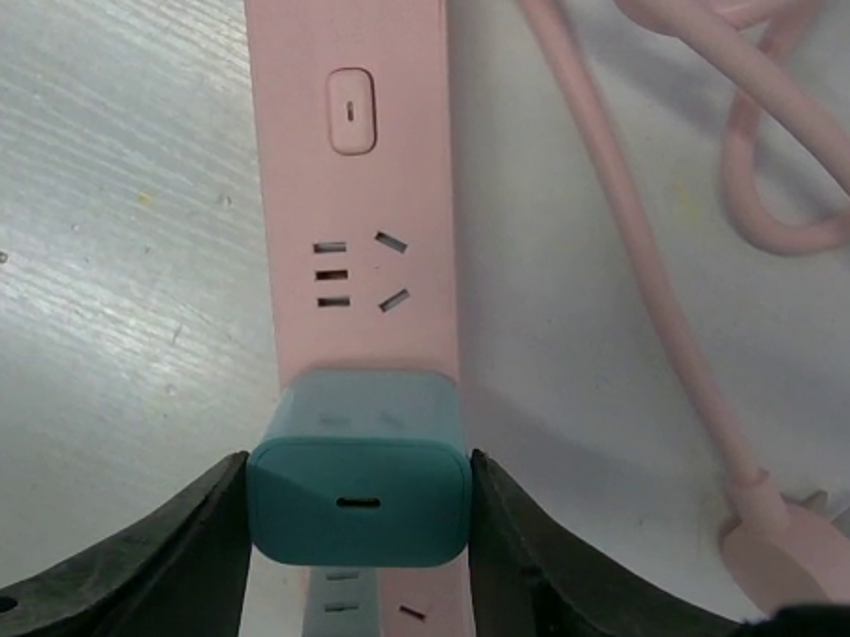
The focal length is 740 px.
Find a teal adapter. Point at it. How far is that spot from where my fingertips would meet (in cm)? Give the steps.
Where the fingertips would meet: at (358, 475), depth ≈ 14.9 cm
Teal adapter: at (360, 470), depth ≈ 13.4 cm
Forward = object depth − fingertip depth = 13.4 − 14.9 = -1.5 cm
Right of the fingertips ≈ 0.1 cm
Down from the fingertips ≈ -0.3 cm
Total distance = √(forward² + right² + down²) = √((-1.5)² + 0.1² + (-0.3)²) = 1.5 cm
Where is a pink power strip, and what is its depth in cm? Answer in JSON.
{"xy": [343, 10], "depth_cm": 15.8}
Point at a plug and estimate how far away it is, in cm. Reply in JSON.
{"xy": [787, 555], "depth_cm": 19.0}
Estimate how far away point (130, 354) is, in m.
0.207
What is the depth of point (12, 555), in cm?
22.5
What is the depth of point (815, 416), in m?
0.209
